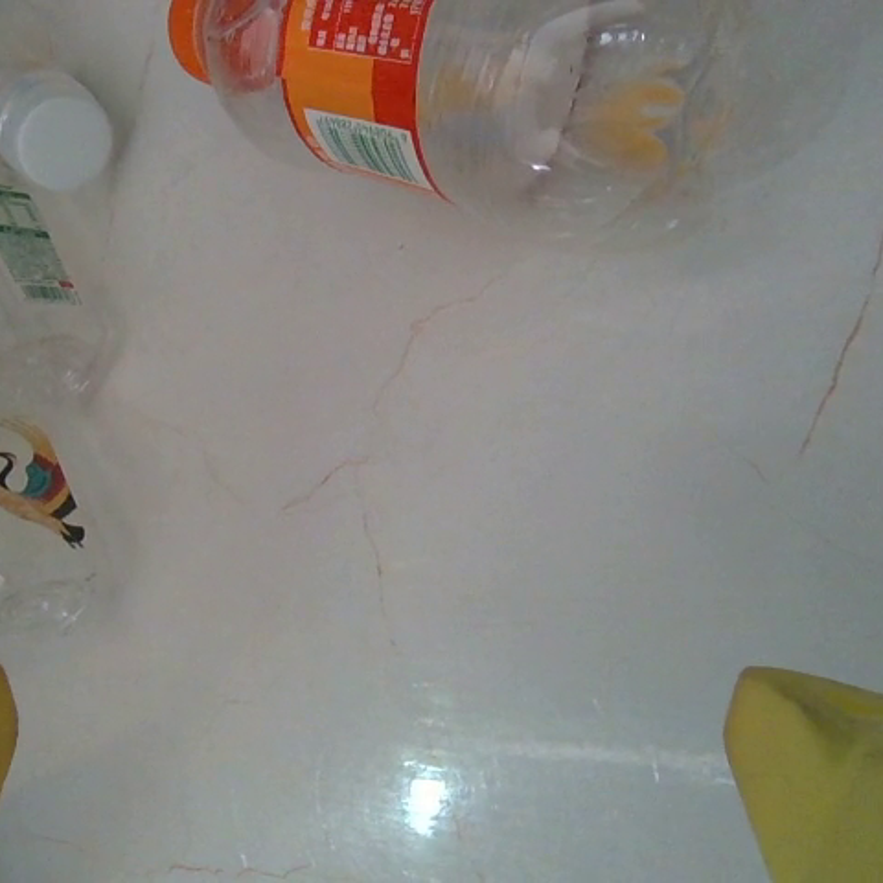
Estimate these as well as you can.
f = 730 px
Q1. Can you tell me how I should move the hand, sideways, vertically and forward or back, to get to the orange cap at (190, 56)?
A1. Move 51 millimetres left, 78 millimetres up and 163 millimetres forward.

Q2. What is the remaining forward travel for the fingers to reach the white-capped bottle at (6, 317)?
A2. Approximately 188 millimetres.

Q3. Does the end effector need a leftward or rightward shift to align with the white-capped bottle at (6, 317)?
A3. I'm going with left.

Q4. Which way and how far, horizontally and vertically, to line the fingers up with the barcode label at (361, 146)?
A4. Shift 2 millimetres left and 59 millimetres up.

Q5. Give the depth of the barcode label at (361, 146) relative to the camera.
A5. The camera is 156 millimetres from the barcode label at (361, 146).

